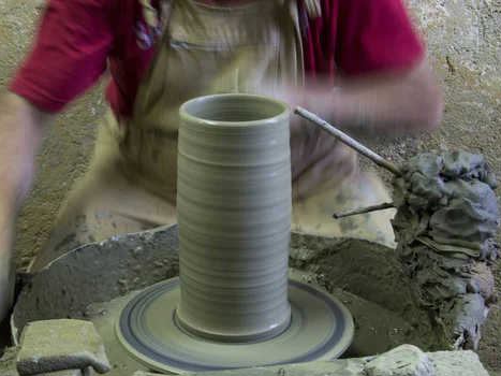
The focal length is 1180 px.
Query: Before I pick it up, is the pile of clay at pixel (448, 240) wider than 0.1 m? Return a boolean.
Result: true
Query: Do you know how wide the clay cylinder at pixel (234, 217) is? Give it in metres.
Result: The span of the clay cylinder at pixel (234, 217) from edge to edge is 0.15 m.
Query: How big is the pile of clay at pixel (448, 240) along its longest side? Give it in metres.
Result: Judging from the image, the pile of clay at pixel (448, 240) is about 0.28 m long.
Query: Which is closer to where the photo was taken from, the small clay ball at pixel (400, 371) or the pile of clay at pixel (448, 240)?
Result: Of the small clay ball at pixel (400, 371) and the pile of clay at pixel (448, 240), the shallower in depth is the small clay ball.
Query: What is the length of the clay cylinder at pixel (234, 217) at its widest or tallest, whichever is longer? Give it in metres.
Result: Based on the photo, the length of the clay cylinder at pixel (234, 217) is estimated at 0.34 m.
Query: Please report the distance between the lens and the clay cylinder at pixel (234, 217). Give it in metres.
Result: The distance from the camera to the clay cylinder at pixel (234, 217) is 1.60 m.
